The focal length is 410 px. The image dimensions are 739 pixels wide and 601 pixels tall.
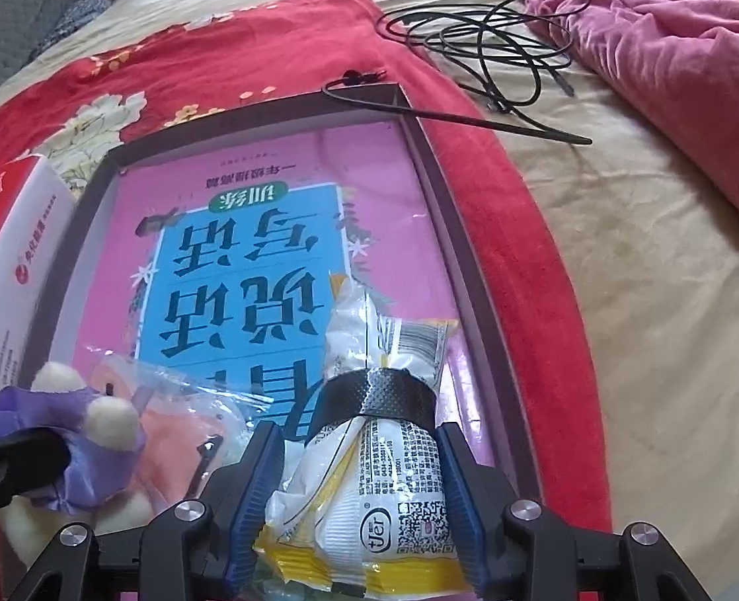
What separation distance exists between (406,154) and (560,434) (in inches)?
7.41

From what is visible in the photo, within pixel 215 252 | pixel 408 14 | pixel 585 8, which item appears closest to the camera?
pixel 215 252

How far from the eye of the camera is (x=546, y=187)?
23.8 centimetres

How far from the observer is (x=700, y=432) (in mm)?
145

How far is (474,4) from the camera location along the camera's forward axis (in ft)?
1.631

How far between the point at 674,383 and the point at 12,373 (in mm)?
335

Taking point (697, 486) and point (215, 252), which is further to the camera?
point (215, 252)

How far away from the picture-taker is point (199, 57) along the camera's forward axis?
0.418 meters

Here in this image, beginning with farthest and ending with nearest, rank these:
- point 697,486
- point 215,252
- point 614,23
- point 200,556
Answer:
point 614,23
point 215,252
point 697,486
point 200,556

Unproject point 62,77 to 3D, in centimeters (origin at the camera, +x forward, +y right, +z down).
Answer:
(44.7, -49.3, -37.6)

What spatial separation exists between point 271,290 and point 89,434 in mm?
118

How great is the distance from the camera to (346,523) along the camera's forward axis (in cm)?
9.0

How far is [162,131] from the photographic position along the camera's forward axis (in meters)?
0.255

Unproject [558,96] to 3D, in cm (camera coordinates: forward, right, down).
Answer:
(31.5, 17.4, -19.1)

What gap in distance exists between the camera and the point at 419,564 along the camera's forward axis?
0.289 ft

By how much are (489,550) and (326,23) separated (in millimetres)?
553

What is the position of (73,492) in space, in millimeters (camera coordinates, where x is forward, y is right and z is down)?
(90, -91, 57)

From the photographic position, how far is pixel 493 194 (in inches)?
8.26

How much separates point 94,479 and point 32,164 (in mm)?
202

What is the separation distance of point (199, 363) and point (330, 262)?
0.269 ft

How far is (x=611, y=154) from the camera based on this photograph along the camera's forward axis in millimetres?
259

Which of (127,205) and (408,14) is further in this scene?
(408,14)
